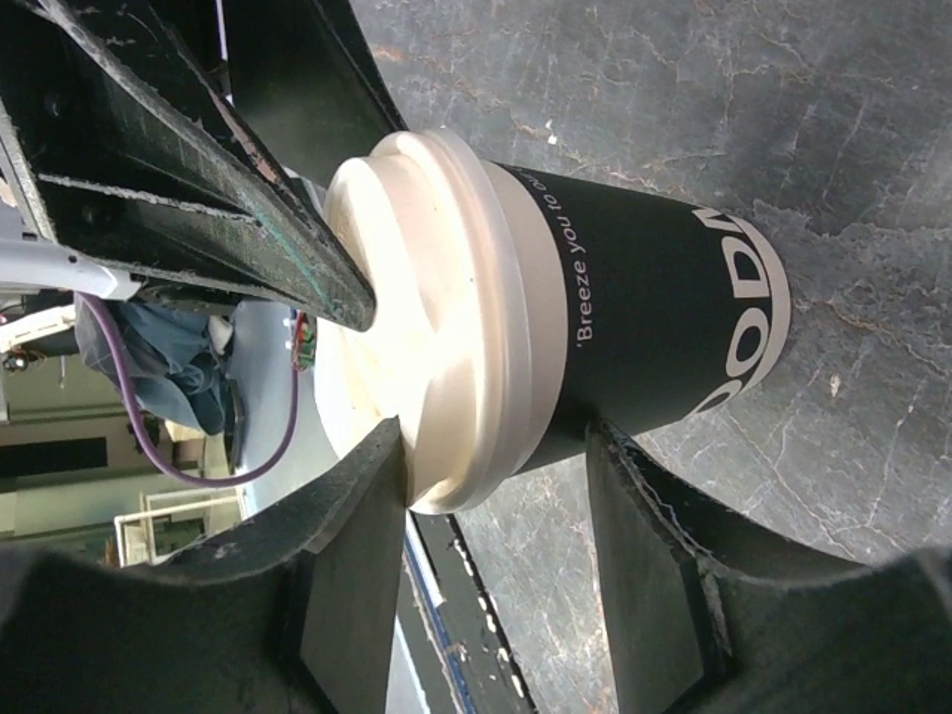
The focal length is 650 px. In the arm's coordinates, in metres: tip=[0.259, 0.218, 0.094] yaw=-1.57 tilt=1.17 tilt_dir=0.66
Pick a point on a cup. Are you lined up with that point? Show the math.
Cup: at (583, 301)
Where the gripper would land, going straight down: (746, 401)
Offset right in the image: about 0.029 m, after correcting for the viewing angle (in raw pixels, the point is left of the landing spot)
Offset up in the image: about 0.030 m
Image right, in the arm's axes = (cos(yaw), sin(yaw)) = (cos(-1.57), sin(-1.57)) = (0.001, -1.000)
Image up, in the arm's axes = (-sin(yaw), cos(yaw)) = (1.000, 0.001)
Move = offset right * image right + offset up * image up = 0.029 * (0.001, -1.000) + 0.030 * (1.000, 0.001) = (0.030, -0.029) m
Goal = tip + move = (0.259, 0.218) + (0.030, -0.029) = (0.289, 0.189) m
Length of the move = sqrt(0.030^2 + (-0.029)^2) = 0.042 m
Lined up (within 0.02 m)? 0.042 >= 0.02, so no
